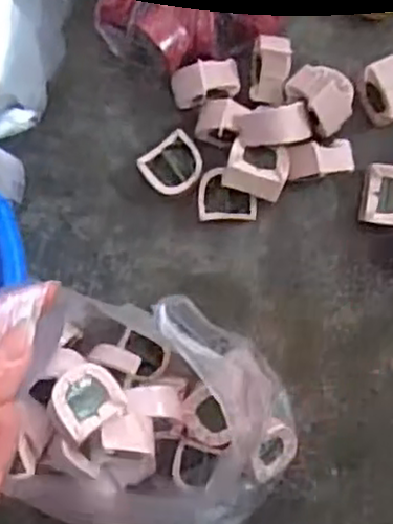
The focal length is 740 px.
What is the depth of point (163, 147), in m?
0.58
